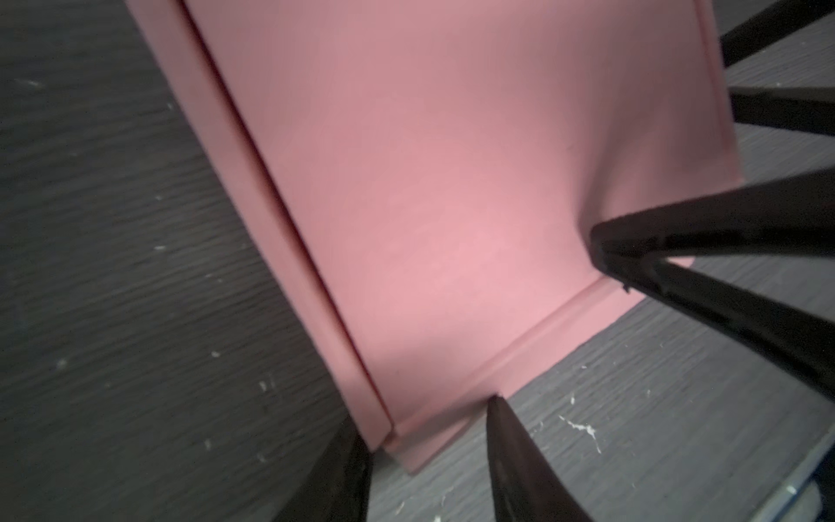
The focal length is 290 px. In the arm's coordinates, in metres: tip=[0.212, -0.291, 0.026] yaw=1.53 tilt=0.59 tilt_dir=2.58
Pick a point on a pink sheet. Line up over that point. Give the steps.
Pink sheet: pixel (439, 133)
Going straight down, the gripper lands at: (425, 417)
Gap right in the image: about -0.006 m (measured parallel to the ground, though from here the point appears right of the landing spot)
Gap up in the image: about 0.075 m
Image right, in the arm's axes = (cos(yaw), sin(yaw)) = (cos(1.53), sin(1.53)) = (0.041, 0.999)
Image up, in the arm's axes = (-sin(yaw), cos(yaw)) = (-0.999, 0.041)
Move = gap right * image right + gap up * image up = -0.006 * (0.041, 0.999) + 0.075 * (-0.999, 0.041) = (-0.075, -0.003) m
Goal = tip + move = (0.212, -0.291) + (-0.075, -0.003) = (0.137, -0.294) m
Length of the move = sqrt((-0.075)^2 + (-0.003)^2) = 0.075 m
Already lined up (within 0.02 m)? 0.075 >= 0.02, so no
